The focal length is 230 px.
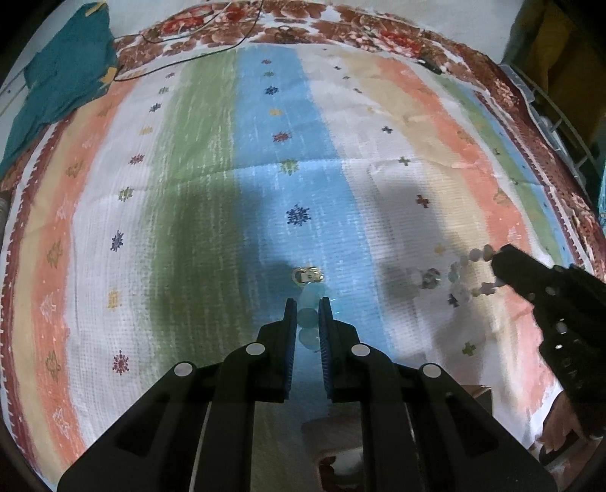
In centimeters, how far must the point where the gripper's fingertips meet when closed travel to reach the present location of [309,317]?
0.8

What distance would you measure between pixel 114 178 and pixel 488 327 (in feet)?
1.536

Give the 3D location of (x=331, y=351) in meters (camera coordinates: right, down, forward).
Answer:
(0.009, 0.038, 0.080)

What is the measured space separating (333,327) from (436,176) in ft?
0.847

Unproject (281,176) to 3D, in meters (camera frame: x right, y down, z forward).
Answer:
(-0.025, -0.074, 0.228)

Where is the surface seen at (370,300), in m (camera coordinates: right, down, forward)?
(0.055, 0.044, 0.193)

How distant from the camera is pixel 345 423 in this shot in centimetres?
14.8

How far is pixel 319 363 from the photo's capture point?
16.8cm

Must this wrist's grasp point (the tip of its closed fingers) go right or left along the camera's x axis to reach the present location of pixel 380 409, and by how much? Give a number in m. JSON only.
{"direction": "right", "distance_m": 0.020}

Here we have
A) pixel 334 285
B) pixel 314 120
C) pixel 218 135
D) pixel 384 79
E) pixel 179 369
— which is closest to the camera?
pixel 179 369

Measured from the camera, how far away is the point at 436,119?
1.059 feet

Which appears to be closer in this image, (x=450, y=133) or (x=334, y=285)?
(x=334, y=285)

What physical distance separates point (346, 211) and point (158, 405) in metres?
0.209

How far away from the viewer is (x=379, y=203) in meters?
0.227

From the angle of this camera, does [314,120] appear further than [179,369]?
Yes

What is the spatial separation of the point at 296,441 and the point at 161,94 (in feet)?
1.602

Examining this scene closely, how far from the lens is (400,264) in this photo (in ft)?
0.679

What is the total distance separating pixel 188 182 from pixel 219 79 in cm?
23.1

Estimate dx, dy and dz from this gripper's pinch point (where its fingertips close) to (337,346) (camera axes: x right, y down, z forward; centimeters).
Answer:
(1.2, 0.2, -4.8)

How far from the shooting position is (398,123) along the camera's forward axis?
292 millimetres

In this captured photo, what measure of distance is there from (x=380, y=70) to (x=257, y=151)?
0.378 m

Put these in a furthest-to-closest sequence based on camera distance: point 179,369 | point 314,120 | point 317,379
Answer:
point 314,120 > point 317,379 > point 179,369

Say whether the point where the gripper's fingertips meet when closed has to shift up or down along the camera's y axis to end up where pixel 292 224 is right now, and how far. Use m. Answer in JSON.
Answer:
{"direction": "up", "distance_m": 0.058}

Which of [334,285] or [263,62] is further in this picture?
[263,62]

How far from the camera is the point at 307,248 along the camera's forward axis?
20.3 cm

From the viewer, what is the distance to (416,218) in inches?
8.90

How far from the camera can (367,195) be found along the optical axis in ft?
0.752
